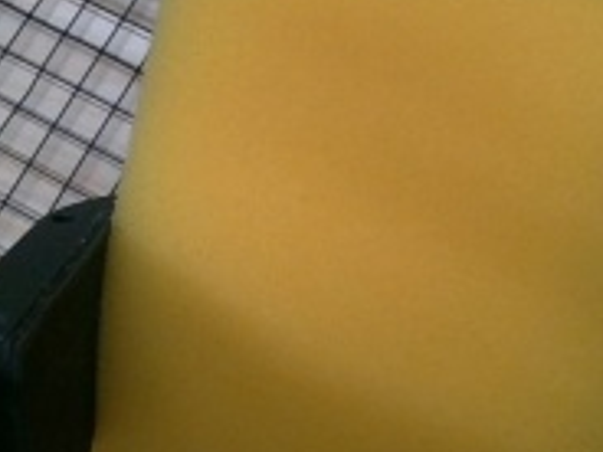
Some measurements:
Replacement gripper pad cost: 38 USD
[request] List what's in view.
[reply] A large yellow object, a dark angular part at the left edge, and a pale background with a dark grid.
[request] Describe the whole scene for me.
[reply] A plain yellow surface fills most of the frame, slightly blurry and shaded toward the bottom. A dark, angular piece, probably part of the gripper, sits at the lower left edge. Behind it at the upper left is a pale background crossed by a grid of dark lines.
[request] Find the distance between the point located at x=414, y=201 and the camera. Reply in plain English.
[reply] In this image, the depth of the point located at x=414, y=201 is roughly 8.2 centimetres.
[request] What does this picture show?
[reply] A close-up of a smooth yellow object next to a dark gripper-like part, with a dark-lined grid pattern in the top left corner.
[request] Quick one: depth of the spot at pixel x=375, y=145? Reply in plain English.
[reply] The camera's distance to the spot at pixel x=375, y=145 comes out to 8.3 centimetres.
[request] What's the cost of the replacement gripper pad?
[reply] 38 USD
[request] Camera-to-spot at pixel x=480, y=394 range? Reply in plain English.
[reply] The range from the camera to the spot at pixel x=480, y=394 is 8.0 centimetres.
